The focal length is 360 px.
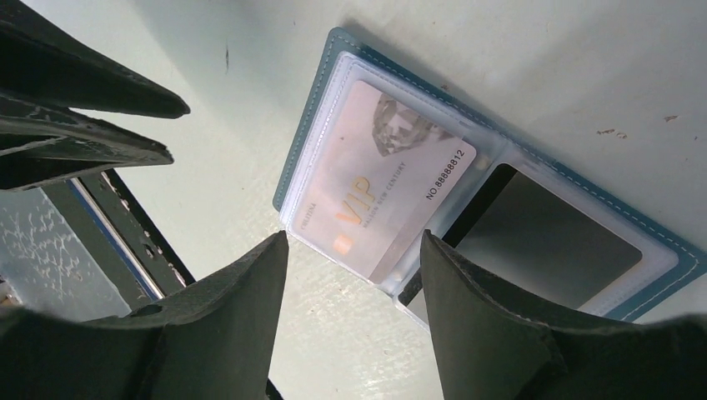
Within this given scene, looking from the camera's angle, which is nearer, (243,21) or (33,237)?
(243,21)

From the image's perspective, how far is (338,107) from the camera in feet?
0.495

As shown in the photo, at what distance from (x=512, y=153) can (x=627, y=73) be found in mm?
40

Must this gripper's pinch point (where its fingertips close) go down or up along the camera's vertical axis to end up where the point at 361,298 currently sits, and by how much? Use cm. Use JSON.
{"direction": "down", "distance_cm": 3.9}

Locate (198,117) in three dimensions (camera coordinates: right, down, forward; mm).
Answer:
(-94, -50, 214)

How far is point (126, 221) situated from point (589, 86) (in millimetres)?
339

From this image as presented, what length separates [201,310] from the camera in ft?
0.240

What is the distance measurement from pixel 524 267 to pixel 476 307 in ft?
0.211

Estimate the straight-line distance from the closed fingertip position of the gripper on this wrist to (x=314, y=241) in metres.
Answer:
0.040

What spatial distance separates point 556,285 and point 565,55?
0.080 m

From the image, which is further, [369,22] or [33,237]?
[33,237]

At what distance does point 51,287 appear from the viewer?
48.3 cm

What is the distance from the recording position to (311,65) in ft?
0.535

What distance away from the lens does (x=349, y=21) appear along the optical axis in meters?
0.147

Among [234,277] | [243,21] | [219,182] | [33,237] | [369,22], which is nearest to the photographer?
[234,277]

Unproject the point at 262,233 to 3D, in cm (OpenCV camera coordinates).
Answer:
(-5.9, 2.1, 22.6)

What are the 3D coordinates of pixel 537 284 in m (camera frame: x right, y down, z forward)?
(0.068, 0.032, 0.134)

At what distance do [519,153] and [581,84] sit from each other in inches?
1.12

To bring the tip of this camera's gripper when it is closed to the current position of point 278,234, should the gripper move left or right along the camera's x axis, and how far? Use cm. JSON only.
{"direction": "left", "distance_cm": 3.0}

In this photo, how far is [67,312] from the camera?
0.490 meters

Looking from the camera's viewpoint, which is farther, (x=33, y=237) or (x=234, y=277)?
(x=33, y=237)

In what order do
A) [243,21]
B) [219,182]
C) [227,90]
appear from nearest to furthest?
[243,21]
[227,90]
[219,182]

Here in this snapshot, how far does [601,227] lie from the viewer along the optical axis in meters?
0.117

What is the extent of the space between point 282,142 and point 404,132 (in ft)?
0.247

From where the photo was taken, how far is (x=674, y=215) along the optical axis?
0.117 m

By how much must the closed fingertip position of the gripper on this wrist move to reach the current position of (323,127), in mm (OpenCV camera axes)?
(-13, -49, 9)

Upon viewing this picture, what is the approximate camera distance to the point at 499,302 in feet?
0.263
